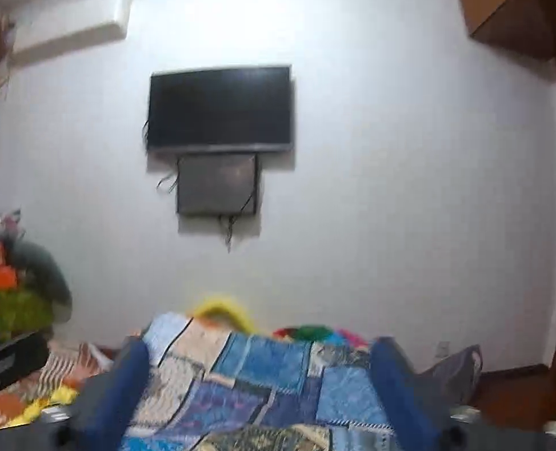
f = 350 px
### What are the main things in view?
A wall-mounted screen, a dark box with cables, a patchwork cover, and colourful items

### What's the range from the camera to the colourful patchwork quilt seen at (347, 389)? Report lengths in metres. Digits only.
0.85

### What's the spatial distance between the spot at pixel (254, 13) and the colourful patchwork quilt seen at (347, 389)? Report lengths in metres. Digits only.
1.84

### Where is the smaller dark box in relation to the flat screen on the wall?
The smaller dark box is directly under the flat screen.

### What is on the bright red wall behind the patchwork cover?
The wall is actually whitish, and it has a black screen and a dark box mounted on it.

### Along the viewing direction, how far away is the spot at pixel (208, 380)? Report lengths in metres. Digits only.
0.84

